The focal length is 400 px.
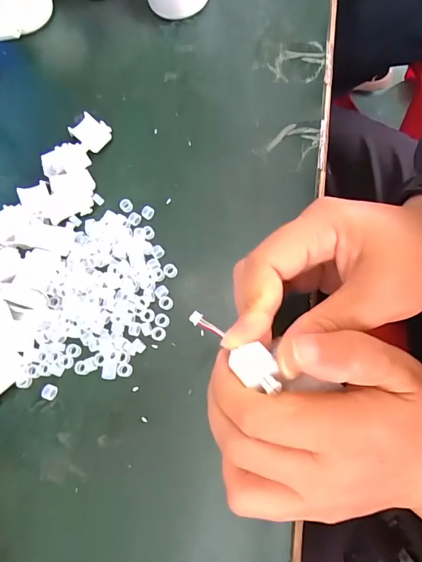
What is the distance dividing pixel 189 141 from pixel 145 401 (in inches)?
7.86

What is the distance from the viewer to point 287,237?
0.185 m

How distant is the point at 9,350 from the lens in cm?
28.4

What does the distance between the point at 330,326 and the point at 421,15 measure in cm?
67.0

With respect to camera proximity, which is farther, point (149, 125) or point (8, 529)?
point (149, 125)

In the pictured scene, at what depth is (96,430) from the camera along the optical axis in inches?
10.45

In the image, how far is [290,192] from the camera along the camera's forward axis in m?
0.295

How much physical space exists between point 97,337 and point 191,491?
0.375ft

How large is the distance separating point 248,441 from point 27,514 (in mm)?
176

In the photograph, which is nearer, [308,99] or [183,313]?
[183,313]

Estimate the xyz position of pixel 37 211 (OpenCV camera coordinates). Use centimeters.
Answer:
(-13.0, -5.4, 31.0)

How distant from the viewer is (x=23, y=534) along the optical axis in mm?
261

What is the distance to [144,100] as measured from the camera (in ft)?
1.099

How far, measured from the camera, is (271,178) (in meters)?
0.301

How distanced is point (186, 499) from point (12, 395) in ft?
0.448

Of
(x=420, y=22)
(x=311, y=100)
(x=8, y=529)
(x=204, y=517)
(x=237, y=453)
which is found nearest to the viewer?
(x=237, y=453)

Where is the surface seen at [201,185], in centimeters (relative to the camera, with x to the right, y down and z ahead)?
(-0.6, -7.5, 30.7)

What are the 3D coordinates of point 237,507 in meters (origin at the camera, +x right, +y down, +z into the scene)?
(0.013, 0.100, 0.181)

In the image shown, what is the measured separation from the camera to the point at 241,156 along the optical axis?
0.309 m

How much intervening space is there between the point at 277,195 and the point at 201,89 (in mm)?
119

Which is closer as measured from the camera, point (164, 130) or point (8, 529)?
point (8, 529)

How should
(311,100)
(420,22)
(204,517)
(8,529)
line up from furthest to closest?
(420,22)
(311,100)
(8,529)
(204,517)

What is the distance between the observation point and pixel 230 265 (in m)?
0.289
